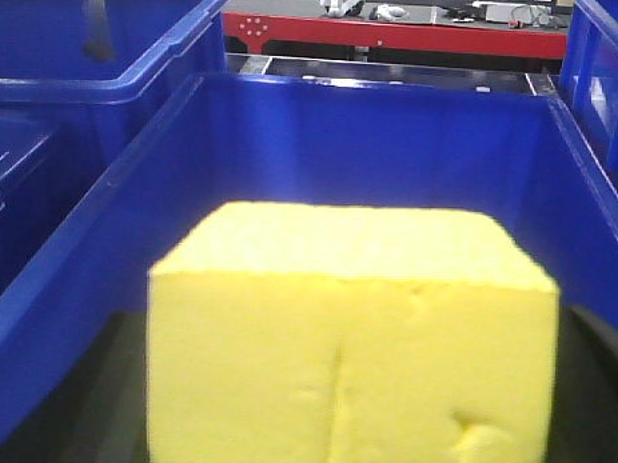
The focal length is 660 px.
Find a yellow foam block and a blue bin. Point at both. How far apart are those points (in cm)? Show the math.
Yellow foam block: pixel (350, 359), depth ≈ 8.2 cm
Blue bin: pixel (510, 156), depth ≈ 64.7 cm
Difference in the image plane ≈ 16.6 cm
Depth difference = 64.7 - 8.2 = 56.5 cm
Total distance = √(difference in the image plane² + depth difference²) = √(16.6² + 56.5²) = 58.9 cm
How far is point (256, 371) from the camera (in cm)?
8.2
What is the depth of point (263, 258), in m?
0.08
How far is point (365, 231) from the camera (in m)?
0.10
